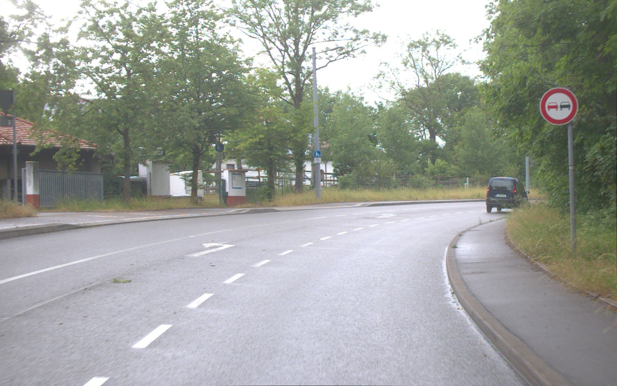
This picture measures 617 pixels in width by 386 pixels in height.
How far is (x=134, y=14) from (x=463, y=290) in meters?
29.0

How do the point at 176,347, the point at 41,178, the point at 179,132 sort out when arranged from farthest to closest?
the point at 179,132
the point at 41,178
the point at 176,347

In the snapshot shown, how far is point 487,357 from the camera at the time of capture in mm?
9680

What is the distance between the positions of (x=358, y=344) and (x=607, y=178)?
1325 cm

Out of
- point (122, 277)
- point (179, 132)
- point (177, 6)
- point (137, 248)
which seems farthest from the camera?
point (177, 6)

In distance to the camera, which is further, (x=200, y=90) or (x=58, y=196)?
(x=200, y=90)

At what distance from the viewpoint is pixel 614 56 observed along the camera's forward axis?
20590 millimetres

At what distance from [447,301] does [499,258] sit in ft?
21.5

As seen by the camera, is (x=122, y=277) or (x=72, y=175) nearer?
(x=122, y=277)

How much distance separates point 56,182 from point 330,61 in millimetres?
30556

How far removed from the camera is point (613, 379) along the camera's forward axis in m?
7.76

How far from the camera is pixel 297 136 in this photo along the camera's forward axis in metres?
59.5

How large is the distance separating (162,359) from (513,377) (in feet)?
9.39

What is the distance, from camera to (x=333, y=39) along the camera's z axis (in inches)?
2643

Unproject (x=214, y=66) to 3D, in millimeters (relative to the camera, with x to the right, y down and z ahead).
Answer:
(-3855, -5096, 46015)

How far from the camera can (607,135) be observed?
2069 cm

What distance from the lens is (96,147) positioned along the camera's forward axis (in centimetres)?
4774

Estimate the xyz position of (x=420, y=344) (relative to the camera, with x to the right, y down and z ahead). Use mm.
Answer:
(1064, 1436, 10244)

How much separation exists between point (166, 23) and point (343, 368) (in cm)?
3307

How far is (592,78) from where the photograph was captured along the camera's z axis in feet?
64.7

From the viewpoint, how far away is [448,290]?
1568 cm

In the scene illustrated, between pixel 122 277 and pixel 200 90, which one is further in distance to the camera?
pixel 200 90

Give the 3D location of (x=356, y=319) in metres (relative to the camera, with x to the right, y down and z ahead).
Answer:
(0.55, 1.41, 12.03)
